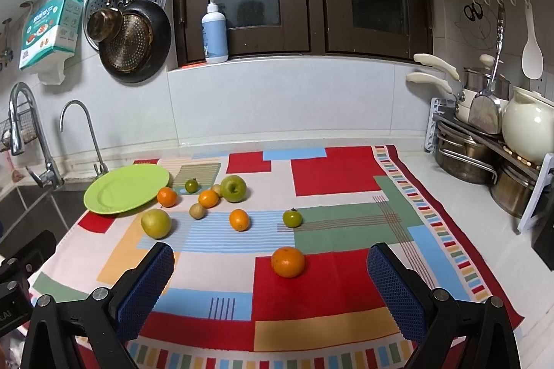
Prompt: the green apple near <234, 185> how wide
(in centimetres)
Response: around 4.7 centimetres

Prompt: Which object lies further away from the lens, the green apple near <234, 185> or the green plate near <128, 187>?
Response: the green plate

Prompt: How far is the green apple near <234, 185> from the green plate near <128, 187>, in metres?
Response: around 0.279 metres

